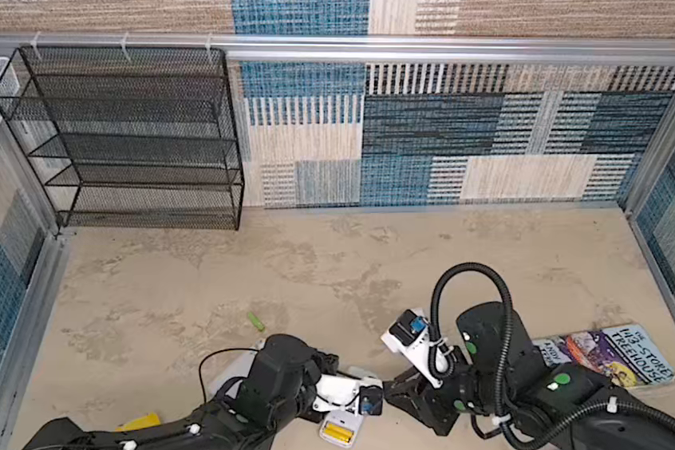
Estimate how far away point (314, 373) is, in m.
0.706
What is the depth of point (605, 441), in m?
0.555
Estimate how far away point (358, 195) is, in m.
1.259
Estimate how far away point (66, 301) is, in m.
1.104
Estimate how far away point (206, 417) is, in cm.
64.6
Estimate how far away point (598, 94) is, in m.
1.085
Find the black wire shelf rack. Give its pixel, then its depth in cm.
(114, 137), 113.0 cm
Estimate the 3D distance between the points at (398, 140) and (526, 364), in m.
0.626
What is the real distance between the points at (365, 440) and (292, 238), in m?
0.444
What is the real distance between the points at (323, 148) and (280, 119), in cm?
10.5
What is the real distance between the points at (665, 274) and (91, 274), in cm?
110.4
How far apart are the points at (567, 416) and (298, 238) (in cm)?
72.0
